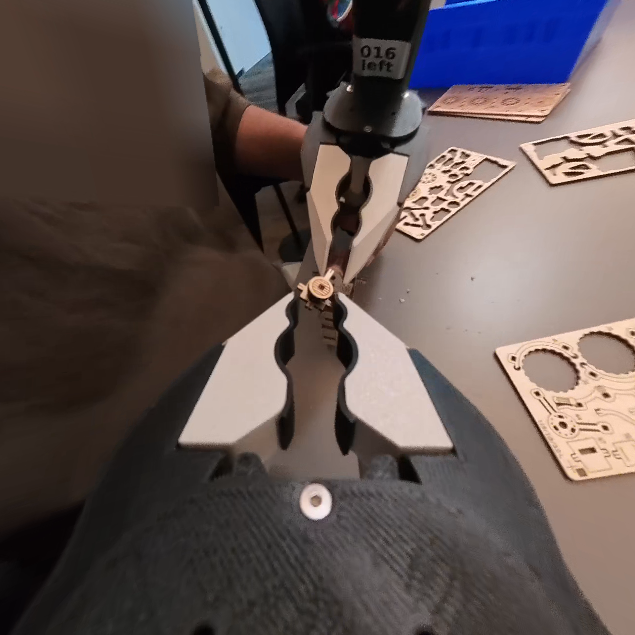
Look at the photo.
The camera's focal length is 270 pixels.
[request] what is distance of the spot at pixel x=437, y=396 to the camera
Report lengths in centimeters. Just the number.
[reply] 7.6
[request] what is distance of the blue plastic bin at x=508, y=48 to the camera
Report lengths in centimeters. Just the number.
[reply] 38.9
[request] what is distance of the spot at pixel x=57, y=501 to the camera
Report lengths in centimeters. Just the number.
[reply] 16.5
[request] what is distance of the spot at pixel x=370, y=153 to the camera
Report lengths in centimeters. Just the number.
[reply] 20.6
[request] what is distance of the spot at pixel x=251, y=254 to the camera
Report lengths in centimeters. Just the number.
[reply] 34.7
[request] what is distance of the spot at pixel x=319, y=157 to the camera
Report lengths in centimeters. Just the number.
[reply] 19.2
